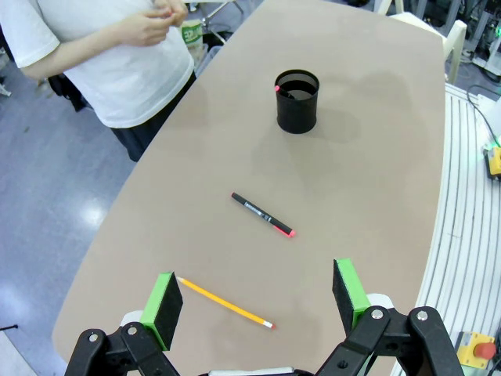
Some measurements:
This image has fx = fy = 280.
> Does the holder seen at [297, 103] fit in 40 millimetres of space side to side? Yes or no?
no
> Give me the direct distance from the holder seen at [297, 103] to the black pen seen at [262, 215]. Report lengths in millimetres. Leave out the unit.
209
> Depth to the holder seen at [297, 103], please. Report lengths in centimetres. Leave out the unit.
48
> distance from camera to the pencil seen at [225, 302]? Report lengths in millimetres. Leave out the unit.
436
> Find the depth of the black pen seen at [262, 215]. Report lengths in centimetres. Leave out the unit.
49
